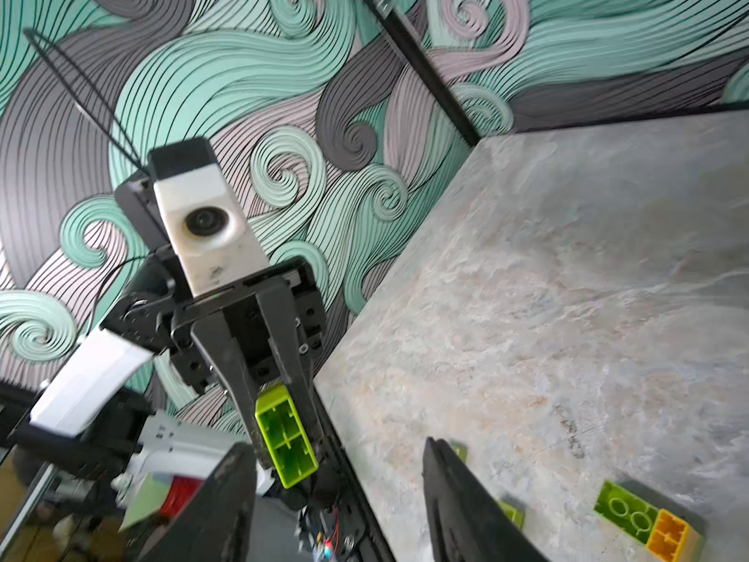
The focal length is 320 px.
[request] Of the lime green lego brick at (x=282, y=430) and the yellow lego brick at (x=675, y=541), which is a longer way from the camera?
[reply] yellow lego brick
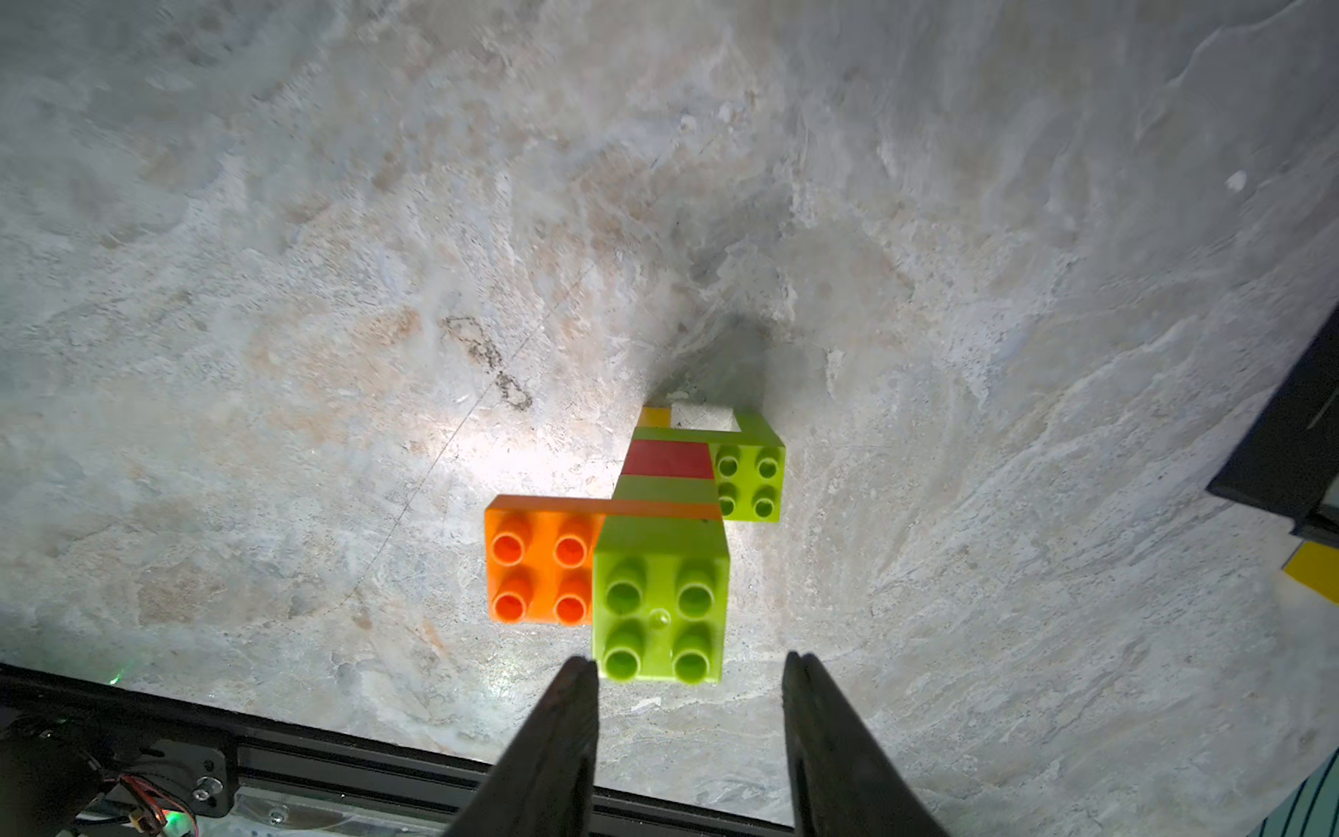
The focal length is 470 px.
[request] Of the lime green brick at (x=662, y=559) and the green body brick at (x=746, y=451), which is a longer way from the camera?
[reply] green body brick
